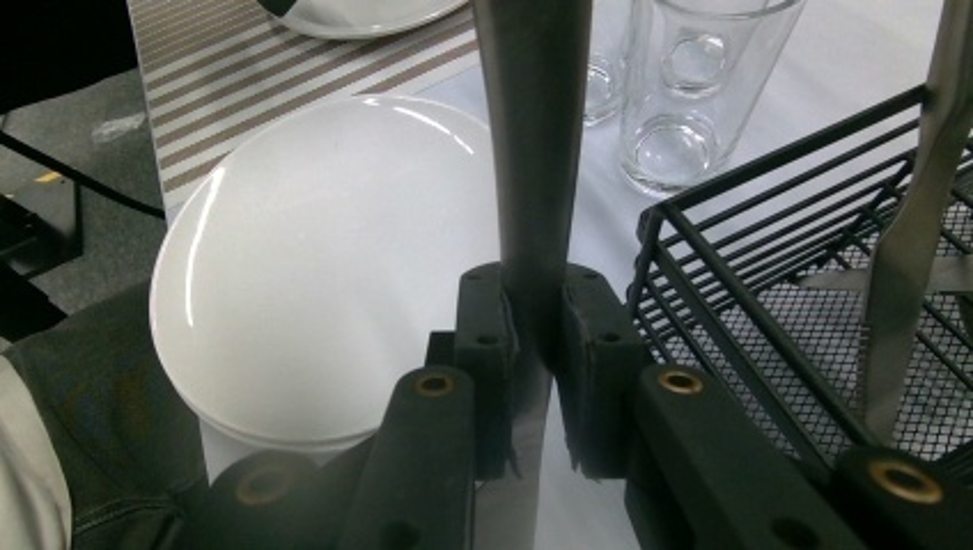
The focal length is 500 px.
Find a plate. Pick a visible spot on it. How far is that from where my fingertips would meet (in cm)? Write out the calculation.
Where the fingertips would meet: at (524, 302), depth ≈ 11.2 cm
Plate: at (333, 230), depth ≈ 27.7 cm
Ahead = object depth − fingertip depth = 27.7 − 11.2 = 16.5 cm
Right of the fingertips ≈ -9.3 cm
Down from the fingertips ≈ -3.1 cm
Straight-line distance = √(ahead² + right² + down²) = √(16.5² + (-9.3)² + (-3.1)²) = 19.2 cm
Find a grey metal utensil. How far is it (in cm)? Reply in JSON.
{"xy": [900, 266], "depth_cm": 12.8}
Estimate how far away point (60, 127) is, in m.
1.480
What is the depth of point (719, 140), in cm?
22.4
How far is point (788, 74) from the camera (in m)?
0.293
